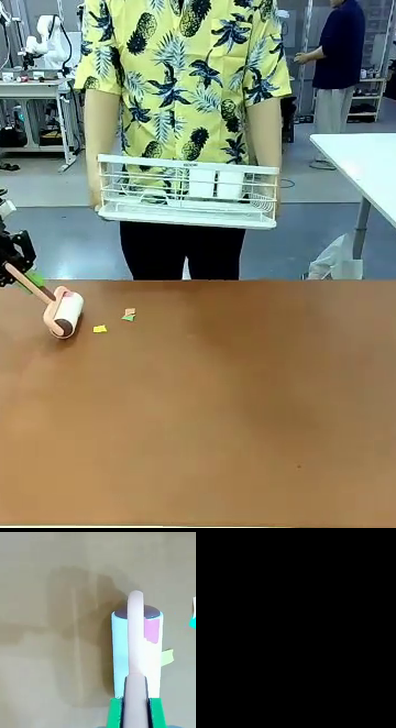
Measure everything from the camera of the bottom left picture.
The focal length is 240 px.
1. For this photo, is the spot at pixel (174, 695) or the roller near (135, 646) closer to the camera?
The roller near (135, 646).
2. For this photo, is the spot at pixel (123, 565) or the spot at pixel (15, 610) closer to the camera?
The spot at pixel (15, 610).
3. For this photo, is the spot at pixel (116, 610) or the spot at pixel (140, 655) closer to the camera?
The spot at pixel (140, 655).
4. For this photo, is the spot at pixel (185, 648) or the spot at pixel (79, 670) closer to the camera?
The spot at pixel (79, 670).
5. Based on this photo, what's the distance between the spot at pixel (185, 648) and the spot at pixel (15, 610)?
8.4 inches.
